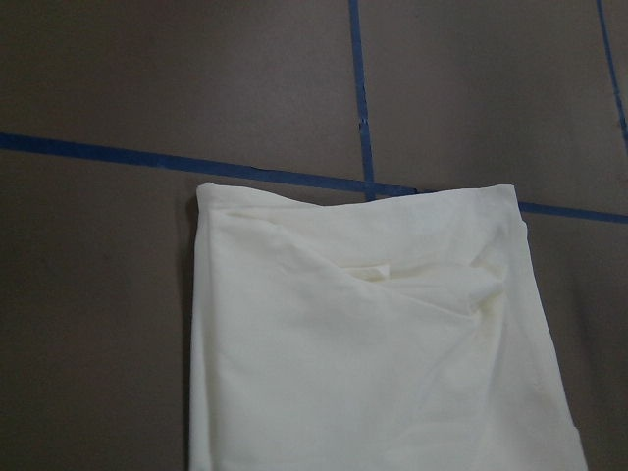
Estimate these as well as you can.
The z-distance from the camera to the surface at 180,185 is 313mm.
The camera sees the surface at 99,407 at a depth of 265mm.
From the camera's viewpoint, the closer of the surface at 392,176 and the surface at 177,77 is the surface at 177,77.
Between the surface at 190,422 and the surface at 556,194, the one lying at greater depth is the surface at 556,194.
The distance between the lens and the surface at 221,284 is 304mm.
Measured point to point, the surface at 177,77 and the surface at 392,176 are 191mm apart.
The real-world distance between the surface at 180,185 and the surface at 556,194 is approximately 398mm.
